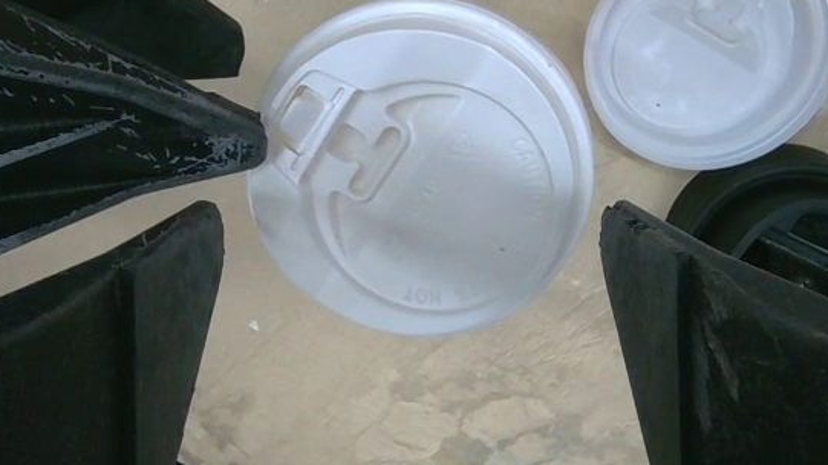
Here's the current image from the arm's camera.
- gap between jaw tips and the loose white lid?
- Around 16.8 cm to the loose white lid.
